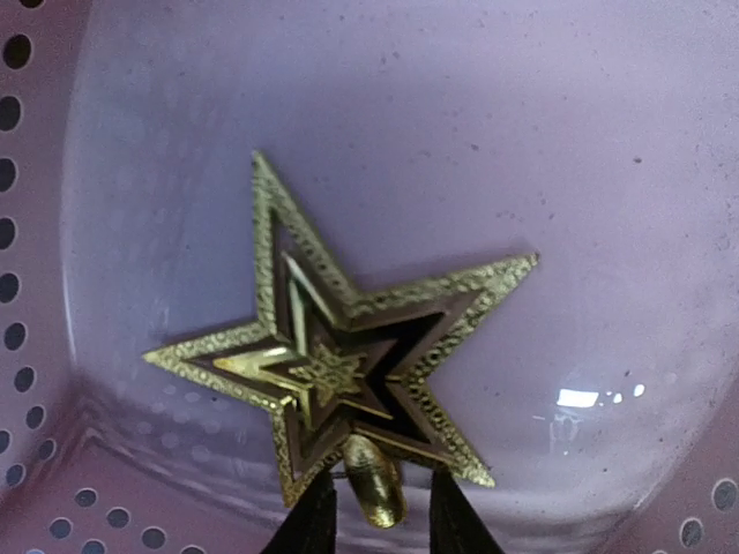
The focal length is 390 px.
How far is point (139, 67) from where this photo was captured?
0.227 ft

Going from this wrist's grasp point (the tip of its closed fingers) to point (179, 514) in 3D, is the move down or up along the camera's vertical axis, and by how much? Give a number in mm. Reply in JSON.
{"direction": "down", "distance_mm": 22}

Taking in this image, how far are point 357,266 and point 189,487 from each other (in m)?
0.10

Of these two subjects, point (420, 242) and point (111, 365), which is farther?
point (111, 365)

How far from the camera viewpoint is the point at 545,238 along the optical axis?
0.07m

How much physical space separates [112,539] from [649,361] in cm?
16.1

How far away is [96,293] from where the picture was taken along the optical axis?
0.293ft

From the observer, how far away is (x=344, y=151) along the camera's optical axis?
7.1cm

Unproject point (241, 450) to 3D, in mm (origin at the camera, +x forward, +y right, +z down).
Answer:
(98, -38, 45)

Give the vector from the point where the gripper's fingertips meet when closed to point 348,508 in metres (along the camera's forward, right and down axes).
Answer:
(0.008, -0.010, 0.011)

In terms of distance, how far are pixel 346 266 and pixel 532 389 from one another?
0.05 m

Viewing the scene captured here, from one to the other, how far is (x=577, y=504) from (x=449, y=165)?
98 millimetres

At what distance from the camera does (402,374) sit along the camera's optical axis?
0.08 meters

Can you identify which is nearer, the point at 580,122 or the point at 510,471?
the point at 580,122

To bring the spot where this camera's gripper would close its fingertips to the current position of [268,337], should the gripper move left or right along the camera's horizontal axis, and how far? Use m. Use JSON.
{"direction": "left", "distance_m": 0.026}

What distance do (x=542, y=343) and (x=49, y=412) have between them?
0.15 meters

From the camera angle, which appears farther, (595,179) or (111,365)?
(111,365)

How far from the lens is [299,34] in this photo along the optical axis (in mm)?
64

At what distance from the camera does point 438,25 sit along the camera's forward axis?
61 millimetres

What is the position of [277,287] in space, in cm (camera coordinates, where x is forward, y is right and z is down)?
(8.0, -2.1, 0.0)

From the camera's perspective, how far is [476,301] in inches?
2.99

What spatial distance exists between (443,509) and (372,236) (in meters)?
0.06

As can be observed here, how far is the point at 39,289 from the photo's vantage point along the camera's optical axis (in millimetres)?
82

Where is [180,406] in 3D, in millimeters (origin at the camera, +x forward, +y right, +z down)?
(96, -56, 33)

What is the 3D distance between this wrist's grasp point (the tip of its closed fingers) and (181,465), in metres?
0.07
